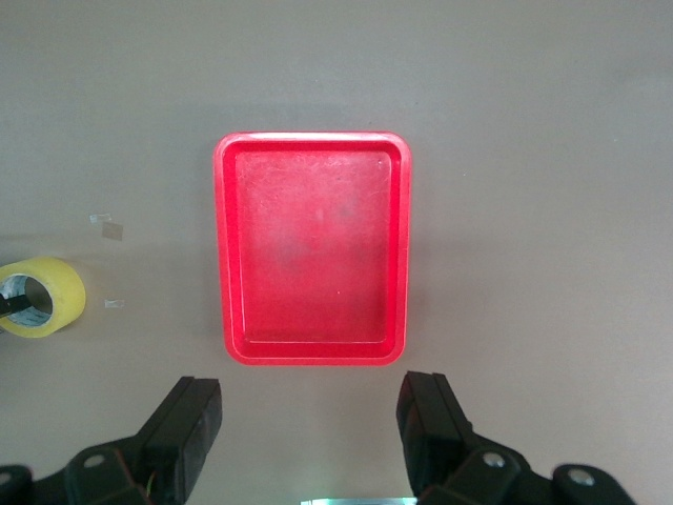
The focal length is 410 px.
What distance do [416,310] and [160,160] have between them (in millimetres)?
431

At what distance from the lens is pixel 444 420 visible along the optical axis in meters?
0.19

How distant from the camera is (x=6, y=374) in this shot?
64.4 centimetres

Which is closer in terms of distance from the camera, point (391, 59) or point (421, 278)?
point (391, 59)

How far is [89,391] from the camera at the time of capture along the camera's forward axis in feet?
2.13

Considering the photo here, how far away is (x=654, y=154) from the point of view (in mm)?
562

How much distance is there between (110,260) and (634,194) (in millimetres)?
768

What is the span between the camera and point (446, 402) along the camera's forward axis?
0.20 metres

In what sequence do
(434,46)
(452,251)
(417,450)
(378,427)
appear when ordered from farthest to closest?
1. (378,427)
2. (452,251)
3. (434,46)
4. (417,450)

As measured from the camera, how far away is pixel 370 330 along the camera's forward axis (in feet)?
2.03

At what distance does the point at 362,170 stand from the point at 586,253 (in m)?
0.35

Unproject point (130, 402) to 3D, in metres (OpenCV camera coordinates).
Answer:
(-0.336, 0.240, 0.652)

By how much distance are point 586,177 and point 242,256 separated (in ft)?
1.66

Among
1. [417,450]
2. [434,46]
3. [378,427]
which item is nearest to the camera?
[417,450]

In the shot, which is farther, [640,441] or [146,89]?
[640,441]

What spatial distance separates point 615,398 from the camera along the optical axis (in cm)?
64.1

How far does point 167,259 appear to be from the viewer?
1.976 ft

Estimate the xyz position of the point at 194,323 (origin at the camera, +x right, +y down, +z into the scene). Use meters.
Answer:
(-0.222, 0.106, 0.623)

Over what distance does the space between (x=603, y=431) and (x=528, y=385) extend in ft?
0.51

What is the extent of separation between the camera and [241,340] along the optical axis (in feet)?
2.01

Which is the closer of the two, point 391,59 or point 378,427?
point 391,59

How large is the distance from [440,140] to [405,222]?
0.407 ft

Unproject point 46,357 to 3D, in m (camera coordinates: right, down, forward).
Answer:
(-0.463, 0.163, 0.638)
